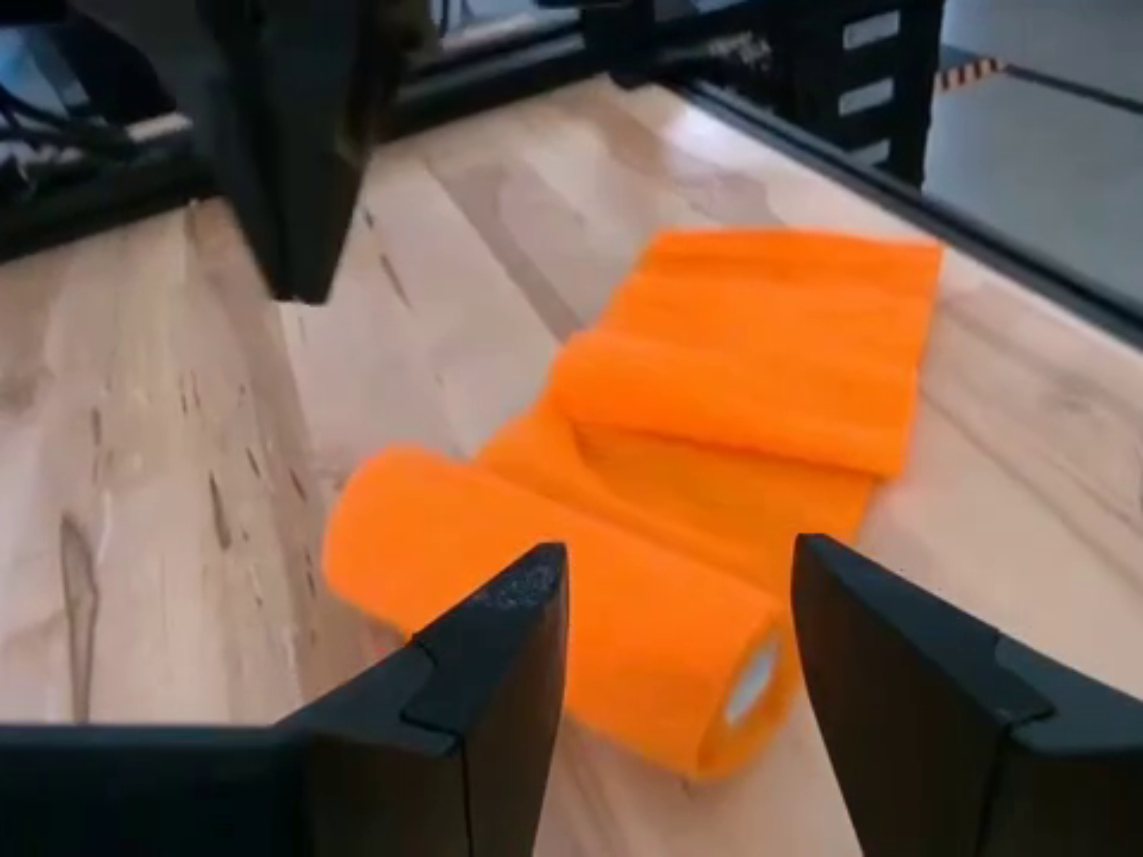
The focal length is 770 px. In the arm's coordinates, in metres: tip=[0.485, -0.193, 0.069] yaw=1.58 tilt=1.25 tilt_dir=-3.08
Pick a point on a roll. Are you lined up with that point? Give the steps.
Roll: at (651, 627)
Where the gripper would land if it went straight down: (715, 712)
Offset right in the picture: about -0.010 m
Offset up in the picture: about 0.015 m
Picture right, in the arm's axes = (cos(yaw), sin(yaw)) = (cos(1.58), sin(1.58)) = (-0.009, 1.000)
Picture up, in the arm's axes = (-sin(yaw), cos(yaw)) = (-1.000, -0.009)
Move = offset right * picture right + offset up * picture up = -0.010 * (-0.009, 1.000) + 0.015 * (-1.000, -0.009) = (-0.015, -0.010) m
Goal = tip + move = (0.485, -0.193) + (-0.015, -0.010) = (0.470, -0.203) m
Distance to move = sqrt((-0.015)^2 + (-0.010)^2) = 0.018 m
Lined up (within 0.02 m)? 0.018 < 0.02, so yes
